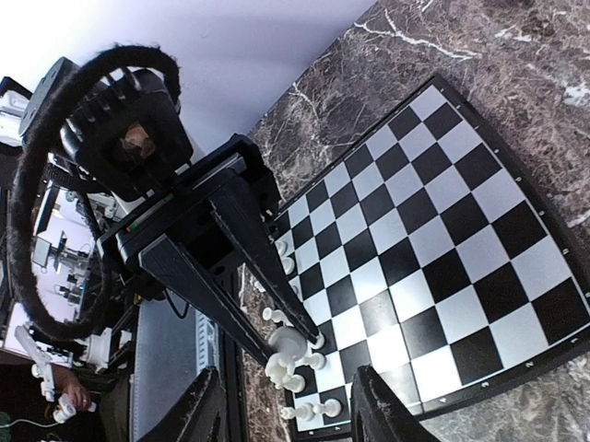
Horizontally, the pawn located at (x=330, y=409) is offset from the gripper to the right.
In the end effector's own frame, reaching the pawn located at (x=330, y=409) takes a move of 3.6 cm right, 15.0 cm down and 7.7 cm forward.
